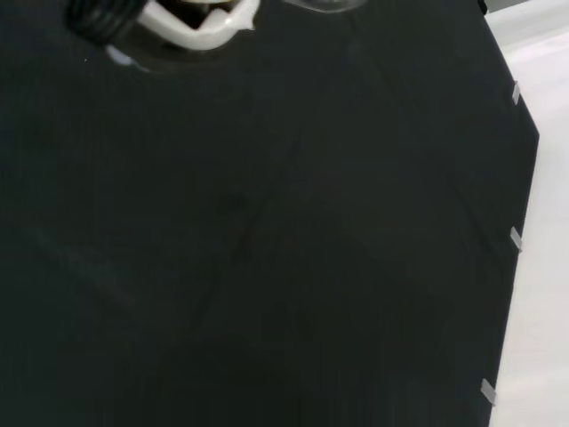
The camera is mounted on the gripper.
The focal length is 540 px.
depth from camera for the surface at (252,365)
A: 162.5cm
B: 44.0cm
C: 84.5cm
D: 312.4cm
B

Camera-wise, the surface at (360,375) or the surface at (524,148), which is closer?
A: the surface at (524,148)
B: the surface at (360,375)
B

Determine whether the surface at (6,369) is located at a distance greater than 50cm from the camera.
A: No
B: Yes
A

